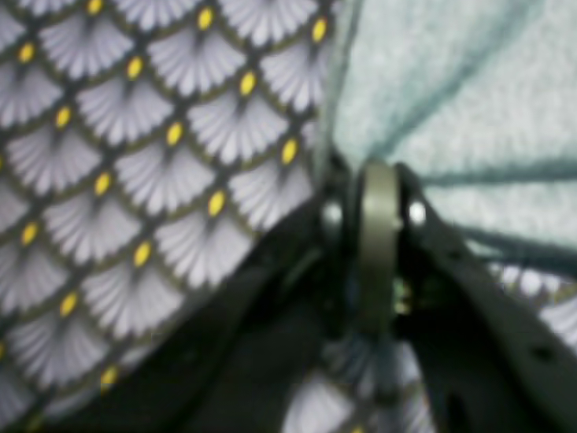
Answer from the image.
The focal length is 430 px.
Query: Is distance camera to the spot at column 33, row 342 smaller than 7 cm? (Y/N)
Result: N
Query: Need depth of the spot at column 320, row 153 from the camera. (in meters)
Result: 0.127 m
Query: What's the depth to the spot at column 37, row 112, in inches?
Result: 6.2 in
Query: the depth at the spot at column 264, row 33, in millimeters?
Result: 139 mm
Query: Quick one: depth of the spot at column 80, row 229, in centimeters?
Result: 14.9 cm
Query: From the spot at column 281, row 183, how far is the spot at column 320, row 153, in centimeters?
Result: 1.5 cm
